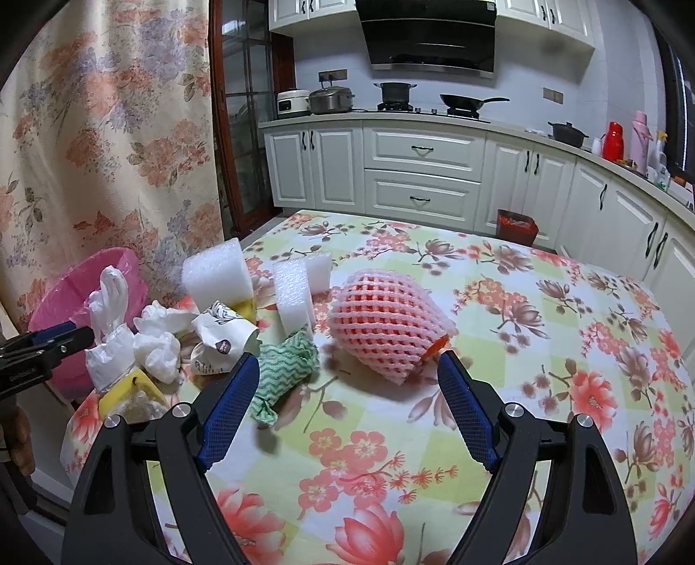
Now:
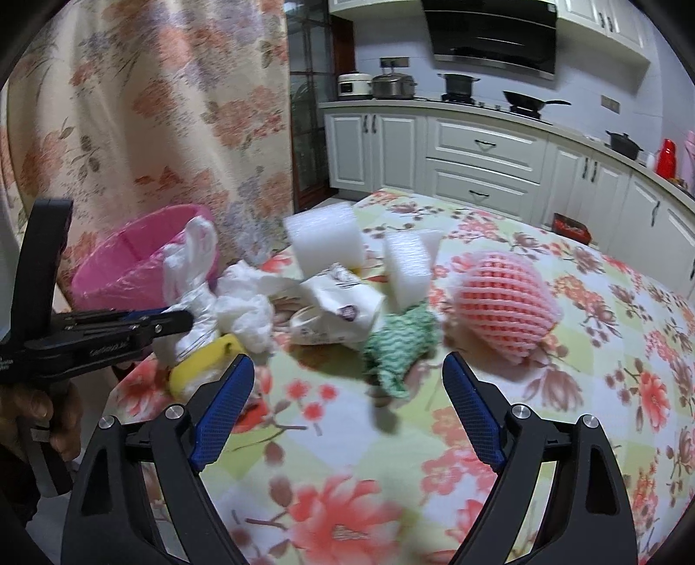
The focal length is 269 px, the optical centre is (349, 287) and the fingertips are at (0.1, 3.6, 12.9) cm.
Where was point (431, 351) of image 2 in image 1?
[312, 375]
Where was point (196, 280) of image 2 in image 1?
[116, 322]
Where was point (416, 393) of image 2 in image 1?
[295, 416]
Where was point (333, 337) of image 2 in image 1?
[217, 368]
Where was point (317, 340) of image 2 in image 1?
[206, 371]
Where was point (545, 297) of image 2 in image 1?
[424, 313]
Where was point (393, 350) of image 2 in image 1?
[262, 378]
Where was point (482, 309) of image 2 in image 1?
[351, 333]
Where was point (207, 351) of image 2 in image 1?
[122, 384]
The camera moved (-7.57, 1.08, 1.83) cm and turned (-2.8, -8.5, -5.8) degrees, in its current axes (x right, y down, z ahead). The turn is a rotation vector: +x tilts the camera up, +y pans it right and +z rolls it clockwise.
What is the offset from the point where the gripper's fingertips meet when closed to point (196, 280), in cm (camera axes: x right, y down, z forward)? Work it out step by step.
Match in image 1: (116, 322)
Lens distortion: too large to triangulate
Estimated depth ≈ 20.4 cm
Right of the camera ≈ -13.0 cm
Down from the camera ≈ -0.6 cm
From the fingertips = (right, down, depth) - fingertips = (-13.0, -0.6, 20.4) - (0.1, 3.6, 12.9) = (-13.1, -4.2, 7.5) cm
Between the fingers? no
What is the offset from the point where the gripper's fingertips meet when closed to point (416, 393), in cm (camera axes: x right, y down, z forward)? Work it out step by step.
Match in image 1: (295, 416)
Lens distortion: too large to triangulate
Estimated depth ≈ 19.2 cm
Right of the camera ≈ 5.2 cm
Down from the camera ≈ 8.2 cm
From the fingertips = (right, down, depth) - fingertips = (5.2, 8.2, 19.2) - (0.1, 3.6, 12.9) = (5.1, 4.6, 6.3) cm
Between the fingers? no
